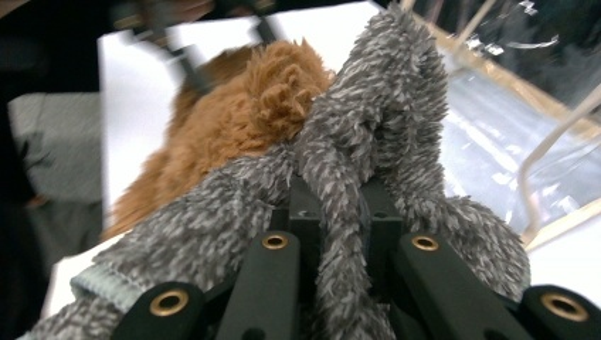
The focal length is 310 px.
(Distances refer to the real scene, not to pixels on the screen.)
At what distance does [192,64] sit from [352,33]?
410 mm

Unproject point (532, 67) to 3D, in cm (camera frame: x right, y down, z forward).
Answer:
(29.3, -13.0, 38.6)

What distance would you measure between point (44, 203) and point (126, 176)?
191mm

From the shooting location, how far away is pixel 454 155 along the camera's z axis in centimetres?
32.8

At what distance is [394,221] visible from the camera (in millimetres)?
73

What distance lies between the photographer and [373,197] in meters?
0.084

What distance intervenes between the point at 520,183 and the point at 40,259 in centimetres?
44.7

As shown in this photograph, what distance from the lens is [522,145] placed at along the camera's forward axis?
345mm

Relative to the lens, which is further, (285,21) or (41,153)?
(41,153)

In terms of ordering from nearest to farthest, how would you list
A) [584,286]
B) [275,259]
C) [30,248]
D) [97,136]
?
1. [275,259]
2. [584,286]
3. [30,248]
4. [97,136]

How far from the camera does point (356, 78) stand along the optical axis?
3.72 inches

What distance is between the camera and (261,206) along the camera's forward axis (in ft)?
0.302

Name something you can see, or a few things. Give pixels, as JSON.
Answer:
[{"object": "bear", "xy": [247, 112]}]

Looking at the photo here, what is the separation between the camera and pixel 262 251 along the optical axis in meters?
0.067

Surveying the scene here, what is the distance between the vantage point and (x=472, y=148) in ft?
1.109

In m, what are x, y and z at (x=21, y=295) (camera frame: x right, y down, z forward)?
(-0.255, 0.115, 0.281)

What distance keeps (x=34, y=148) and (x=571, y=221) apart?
1611 mm

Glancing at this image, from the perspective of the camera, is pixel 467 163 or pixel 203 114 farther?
pixel 467 163
